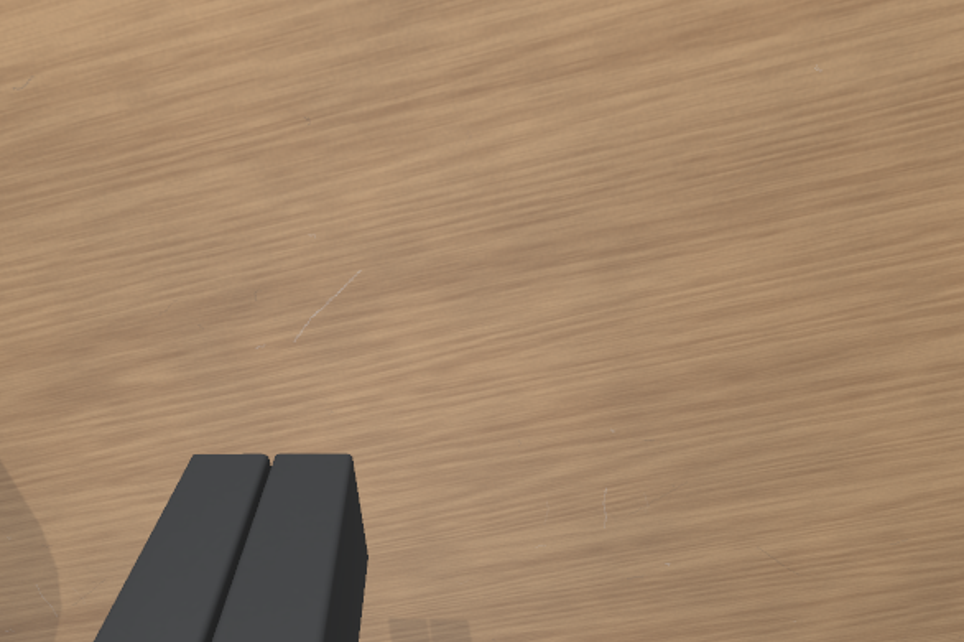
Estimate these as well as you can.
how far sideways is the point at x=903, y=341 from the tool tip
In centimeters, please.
Estimate: 11.4 cm to the right.
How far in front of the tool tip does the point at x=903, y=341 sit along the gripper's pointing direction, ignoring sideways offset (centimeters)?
It's 7.3 cm.
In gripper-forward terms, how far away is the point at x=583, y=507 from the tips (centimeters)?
Around 7.1 cm to go.
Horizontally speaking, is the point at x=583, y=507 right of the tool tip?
yes
